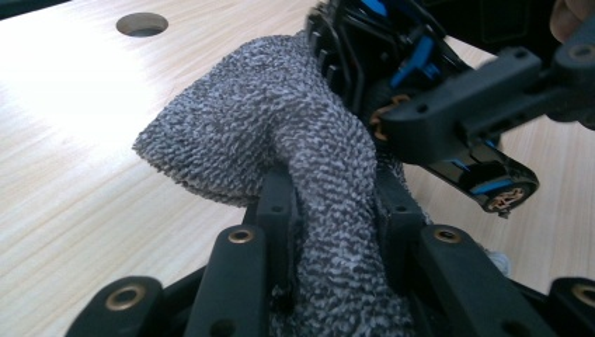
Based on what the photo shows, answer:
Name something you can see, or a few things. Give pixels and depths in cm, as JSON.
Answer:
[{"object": "grey cloth", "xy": [281, 141], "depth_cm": 8.4}]

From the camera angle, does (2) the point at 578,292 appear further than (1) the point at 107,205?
No

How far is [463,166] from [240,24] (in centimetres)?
29.1

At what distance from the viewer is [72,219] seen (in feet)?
0.592

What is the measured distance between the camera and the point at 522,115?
0.084 meters

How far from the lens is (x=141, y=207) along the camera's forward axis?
191mm

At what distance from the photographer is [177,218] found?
19.0 centimetres

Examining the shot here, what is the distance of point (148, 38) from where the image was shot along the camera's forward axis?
11.76 inches

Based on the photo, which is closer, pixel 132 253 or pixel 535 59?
pixel 535 59

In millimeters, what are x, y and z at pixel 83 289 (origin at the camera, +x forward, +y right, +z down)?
(159, -113, 64)

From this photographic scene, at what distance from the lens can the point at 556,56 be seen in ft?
0.259

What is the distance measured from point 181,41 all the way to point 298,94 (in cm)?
26.9

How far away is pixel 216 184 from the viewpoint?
0.318 feet

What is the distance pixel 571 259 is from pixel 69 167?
347 millimetres

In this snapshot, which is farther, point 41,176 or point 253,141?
point 41,176

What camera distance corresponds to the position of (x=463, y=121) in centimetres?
8.6

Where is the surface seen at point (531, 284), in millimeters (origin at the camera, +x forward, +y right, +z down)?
(193, 149, 74)

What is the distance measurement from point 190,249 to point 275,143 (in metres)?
0.122
